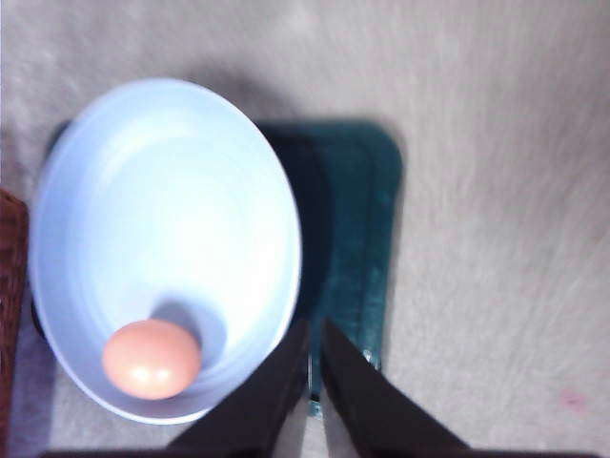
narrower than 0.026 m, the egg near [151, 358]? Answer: No.
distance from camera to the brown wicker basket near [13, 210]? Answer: ~32.8 cm.
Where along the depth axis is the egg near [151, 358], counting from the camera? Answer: ~23.5 cm.
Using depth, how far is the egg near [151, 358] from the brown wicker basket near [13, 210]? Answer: ~18.7 cm.
